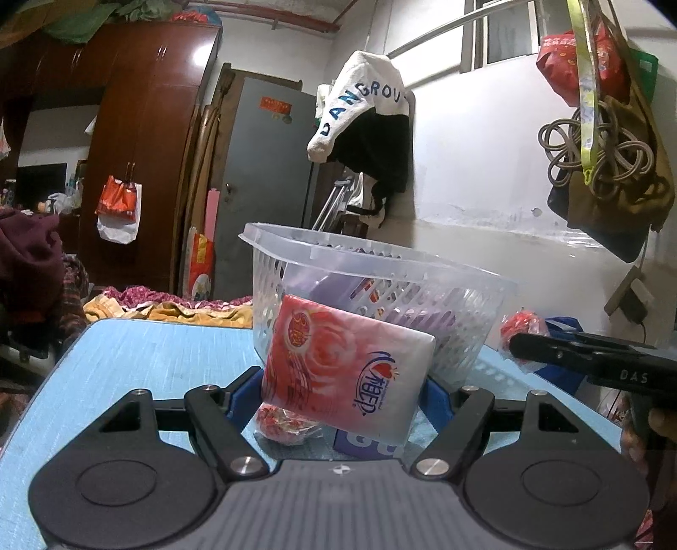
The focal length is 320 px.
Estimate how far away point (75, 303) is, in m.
0.66
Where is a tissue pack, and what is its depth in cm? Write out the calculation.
Position in the image: (353, 373)
Edge pixels: (270, 345), (418, 392)
Span in pixels = sqrt((418 - 270)^2 + (392 - 345)^2) = 155 px
Actual span ≈ 7.1 cm
Distance = focal length * actual span / span in pixels = 320 * 7.1 / 155 = 14.7 cm
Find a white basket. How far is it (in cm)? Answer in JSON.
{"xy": [449, 300], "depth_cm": 26.4}
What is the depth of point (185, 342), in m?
0.30
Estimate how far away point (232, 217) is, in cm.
248.1
